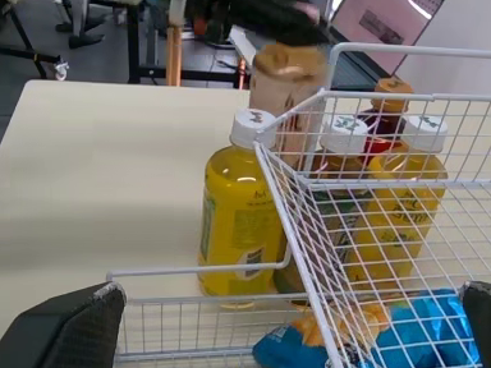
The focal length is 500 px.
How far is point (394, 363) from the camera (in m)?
0.254
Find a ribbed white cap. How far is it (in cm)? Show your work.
Position in the image: (425, 133)
Opposite edges: (403, 132), (446, 135)
Apparent size = √((446 - 403)² + (135 - 132)²) = 43 px
Actual size ≈ 2.9 cm
Distance = focal length × actual size / apparent size = 500 × 2.9 / 43 = 33.7 cm
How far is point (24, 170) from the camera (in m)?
0.505
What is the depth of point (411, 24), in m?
1.056
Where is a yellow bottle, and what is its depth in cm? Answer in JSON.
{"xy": [239, 216], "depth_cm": 33.6}
